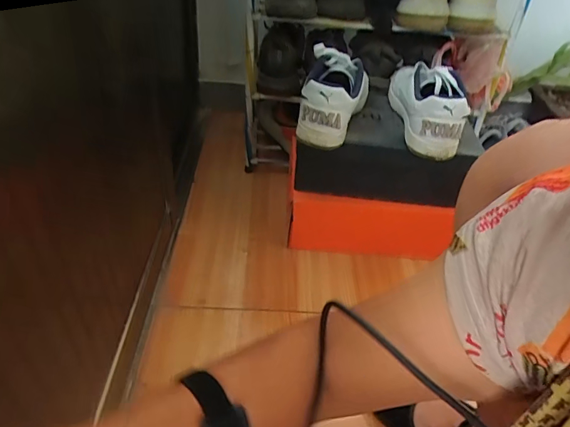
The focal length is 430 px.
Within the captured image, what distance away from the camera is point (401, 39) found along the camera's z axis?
3.049ft

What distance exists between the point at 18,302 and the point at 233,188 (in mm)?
549

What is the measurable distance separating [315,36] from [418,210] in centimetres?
52.0

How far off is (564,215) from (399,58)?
32.33 inches

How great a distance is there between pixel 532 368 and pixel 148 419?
23.7cm

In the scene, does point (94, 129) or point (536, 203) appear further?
point (94, 129)

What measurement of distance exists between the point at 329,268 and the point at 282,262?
0.325 feet

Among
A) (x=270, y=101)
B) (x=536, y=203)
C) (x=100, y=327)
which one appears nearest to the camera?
(x=536, y=203)

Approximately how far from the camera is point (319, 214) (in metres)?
0.775

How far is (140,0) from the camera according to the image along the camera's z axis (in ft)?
1.712

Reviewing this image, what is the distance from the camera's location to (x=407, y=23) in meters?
0.865

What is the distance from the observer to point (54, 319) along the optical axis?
1024 mm

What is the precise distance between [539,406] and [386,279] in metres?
0.666

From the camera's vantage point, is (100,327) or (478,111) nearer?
(478,111)

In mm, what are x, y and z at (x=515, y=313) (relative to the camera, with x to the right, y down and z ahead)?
(126, 54, 234)

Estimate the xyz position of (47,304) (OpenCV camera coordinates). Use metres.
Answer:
(-0.555, 0.213, 1.004)

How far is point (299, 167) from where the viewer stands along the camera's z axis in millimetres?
762

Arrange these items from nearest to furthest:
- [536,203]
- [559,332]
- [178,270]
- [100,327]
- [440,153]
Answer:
1. [559,332]
2. [536,203]
3. [440,153]
4. [178,270]
5. [100,327]

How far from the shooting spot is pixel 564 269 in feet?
0.712

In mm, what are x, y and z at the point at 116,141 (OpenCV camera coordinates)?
(-363, -155, 927)

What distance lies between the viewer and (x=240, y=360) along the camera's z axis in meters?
0.339

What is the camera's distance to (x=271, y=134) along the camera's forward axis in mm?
1123
